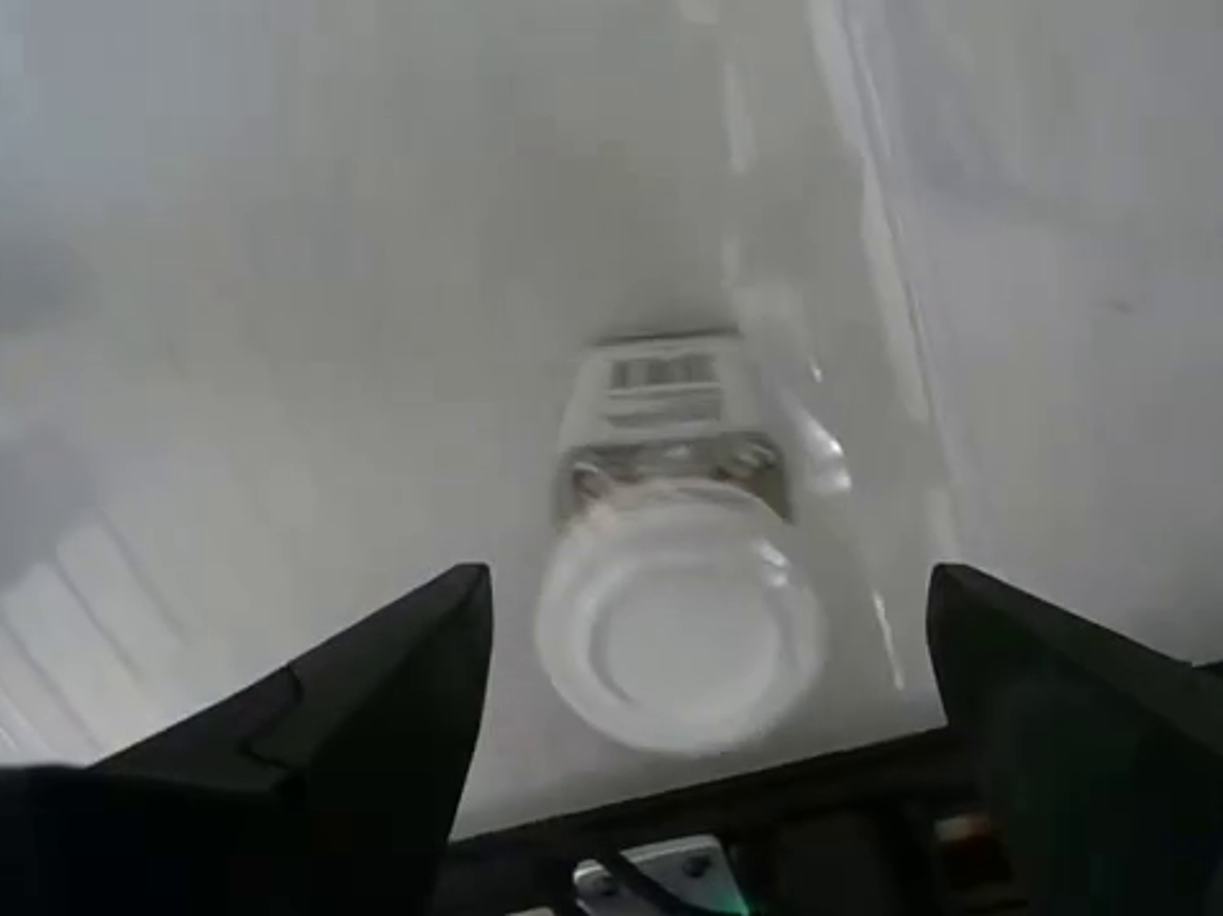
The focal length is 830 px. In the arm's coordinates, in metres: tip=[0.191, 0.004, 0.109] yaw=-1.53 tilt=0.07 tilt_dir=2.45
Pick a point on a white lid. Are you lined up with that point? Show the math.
White lid: at (680, 637)
Going straight down, the gripper lands at: (716, 546)
Gap right in the picture ≈ -0.005 m
Gap up in the picture ≈ -0.016 m
Picture right, in the arm's axes = (cos(yaw), sin(yaw)) = (cos(-1.53), sin(-1.53)) = (0.041, -0.999)
Picture up, in the arm's axes = (-sin(yaw), cos(yaw)) = (0.999, 0.041)
Move = gap right × picture right + gap up × picture up = -0.005 × (0.041, -0.999) + (-0.016) × (0.999, 0.041) = (-0.016, 0.004) m
New position = tip + move = (0.191, 0.004) + (-0.016, 0.004) = (0.175, 0.008) m
Length of the move = √((-0.016)² + 0.004²) = 0.016 m
Lined up (within 0.02 m)? 0.016 < 0.02, so yes
